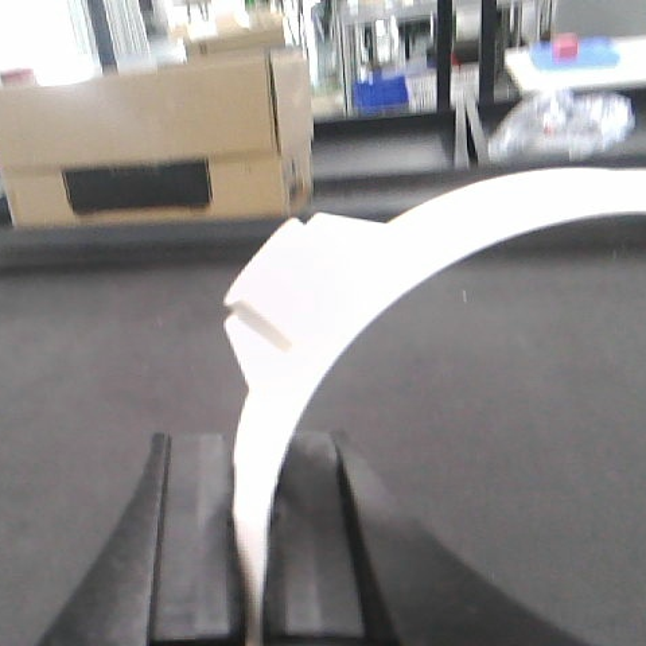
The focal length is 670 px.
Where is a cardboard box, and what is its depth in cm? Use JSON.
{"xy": [205, 137], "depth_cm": 95.1}
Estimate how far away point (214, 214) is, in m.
1.000
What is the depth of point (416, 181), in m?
1.125
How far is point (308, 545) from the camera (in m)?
0.084
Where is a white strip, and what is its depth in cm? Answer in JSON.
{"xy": [322, 279], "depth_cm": 11.2}
